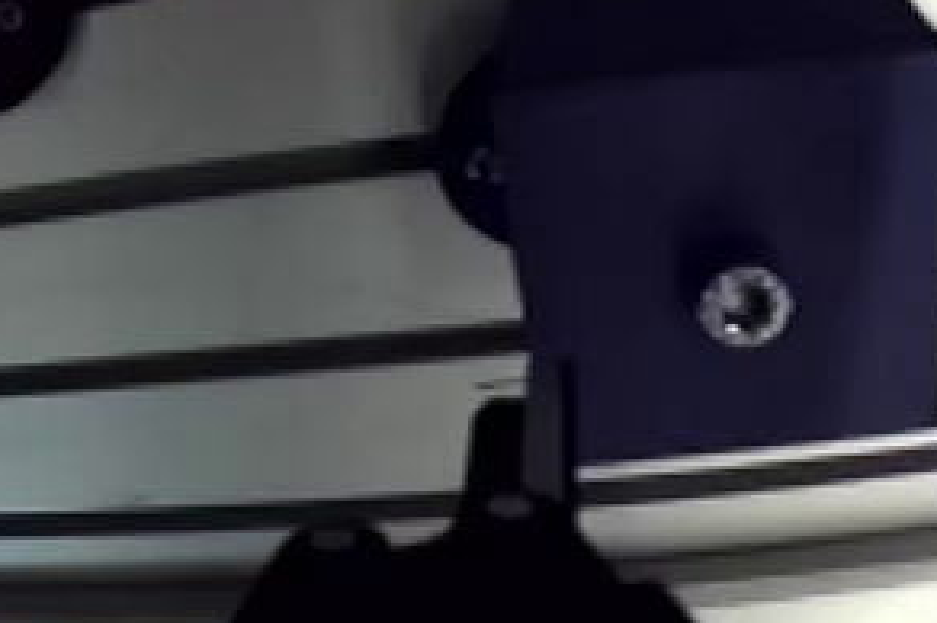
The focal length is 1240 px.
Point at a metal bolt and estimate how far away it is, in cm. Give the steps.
Pixel: (742, 313)
Edges: (714, 276), (776, 338)
Size in pixels = √((776 - 714)² + (338 - 276)²) = 88 px
Actual size ≈ 1.5 cm
Distance = focal length × actual size / size in pixels = 1240 × 1.5 / 88 = 21.1 cm
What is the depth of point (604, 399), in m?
0.220
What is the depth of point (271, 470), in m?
0.321
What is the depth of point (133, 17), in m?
0.262
